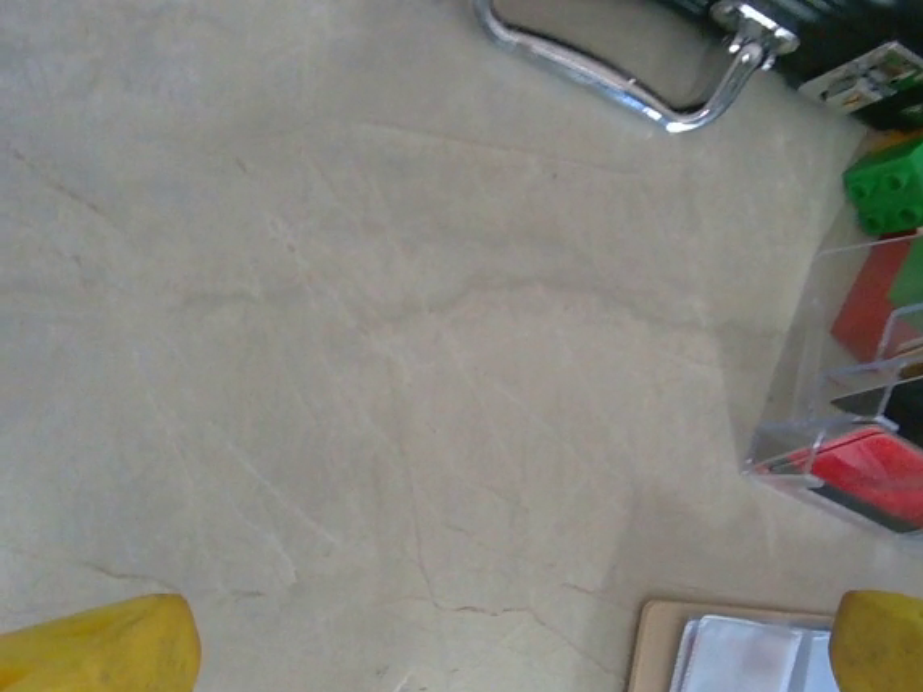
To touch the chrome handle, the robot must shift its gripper 87 mm to the right, 85 mm up and 180 mm forward.
